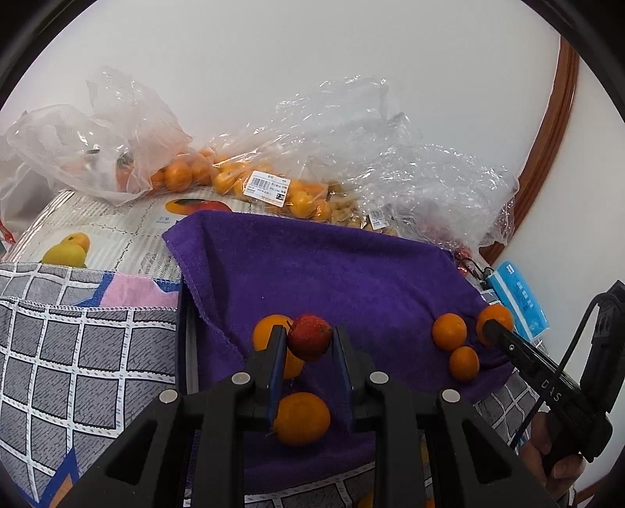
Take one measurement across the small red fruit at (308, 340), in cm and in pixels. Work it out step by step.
True size ≈ 2.3 cm
Endpoints: (303, 360), (315, 316)
Size in pixels = √((315 - 303)² + (360 - 316)²) = 46 px
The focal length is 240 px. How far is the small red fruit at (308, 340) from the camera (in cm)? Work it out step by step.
Distance from the camera = focal length × true size / size in pixels = 240 × 2.3 / 46 = 12.0 cm
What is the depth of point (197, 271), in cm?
14.8
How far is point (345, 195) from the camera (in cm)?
32.3
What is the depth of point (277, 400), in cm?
7.5
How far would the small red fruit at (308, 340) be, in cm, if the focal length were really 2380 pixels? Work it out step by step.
Distance from the camera = focal length × true size / size in pixels = 2380 × 2.3 / 46 = 119.0 cm
